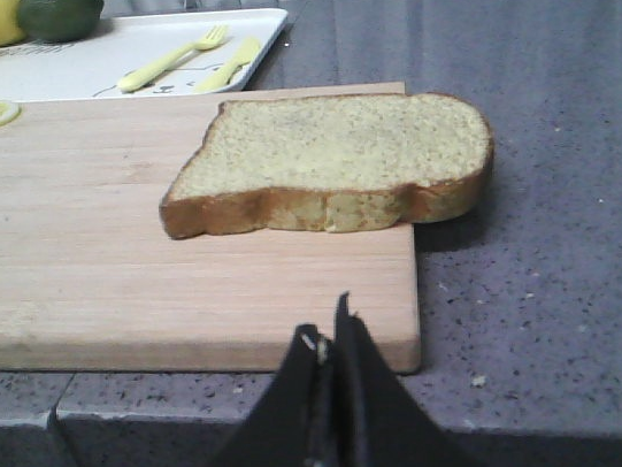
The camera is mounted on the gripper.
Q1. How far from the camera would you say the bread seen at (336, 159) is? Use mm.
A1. about 254 mm

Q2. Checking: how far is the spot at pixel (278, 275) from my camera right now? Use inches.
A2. about 8.6 in

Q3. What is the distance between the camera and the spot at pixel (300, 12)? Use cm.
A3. about 64.8 cm

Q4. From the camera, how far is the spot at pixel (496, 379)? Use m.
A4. about 0.186 m

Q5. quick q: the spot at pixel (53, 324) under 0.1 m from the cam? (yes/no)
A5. no

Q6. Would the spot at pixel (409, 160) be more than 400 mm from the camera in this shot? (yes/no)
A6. no

